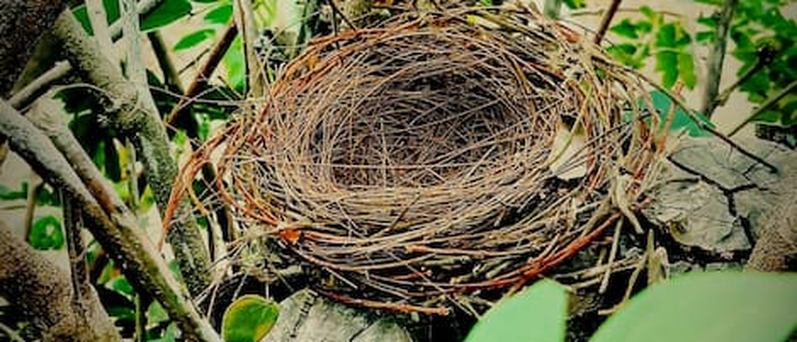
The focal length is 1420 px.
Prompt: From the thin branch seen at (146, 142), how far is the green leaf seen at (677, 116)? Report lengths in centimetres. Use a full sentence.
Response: The distance from the thin branch seen at (146, 142) to the green leaf seen at (677, 116) is 24.6 centimetres.

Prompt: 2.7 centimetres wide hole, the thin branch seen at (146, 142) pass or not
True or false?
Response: True.

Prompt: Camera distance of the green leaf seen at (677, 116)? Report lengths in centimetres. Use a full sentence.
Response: Seen from the camera, the green leaf seen at (677, 116) lies at a depth of 65.3 centimetres.

